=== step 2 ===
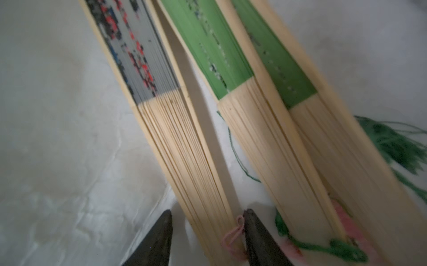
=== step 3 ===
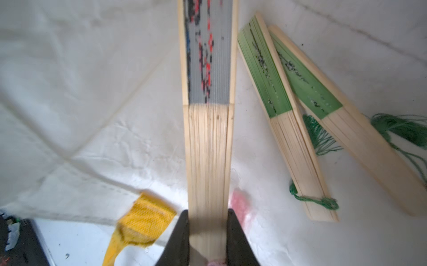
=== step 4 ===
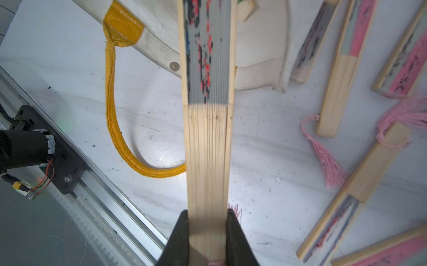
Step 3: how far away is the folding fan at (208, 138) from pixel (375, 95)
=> 7 in
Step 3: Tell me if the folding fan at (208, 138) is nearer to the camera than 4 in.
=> yes
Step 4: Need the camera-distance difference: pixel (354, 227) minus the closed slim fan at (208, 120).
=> 5 in
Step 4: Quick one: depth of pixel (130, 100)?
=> 11 in
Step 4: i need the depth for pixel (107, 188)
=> 11 in
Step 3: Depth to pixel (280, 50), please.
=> 6 in
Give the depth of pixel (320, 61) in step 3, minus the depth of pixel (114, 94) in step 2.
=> 3 in
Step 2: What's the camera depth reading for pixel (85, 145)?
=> 3 in
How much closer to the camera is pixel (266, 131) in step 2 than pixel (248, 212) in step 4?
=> 6 in
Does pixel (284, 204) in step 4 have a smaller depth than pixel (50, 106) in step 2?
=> no
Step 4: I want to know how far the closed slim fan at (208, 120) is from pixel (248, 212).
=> 8 in
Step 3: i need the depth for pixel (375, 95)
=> 6 in
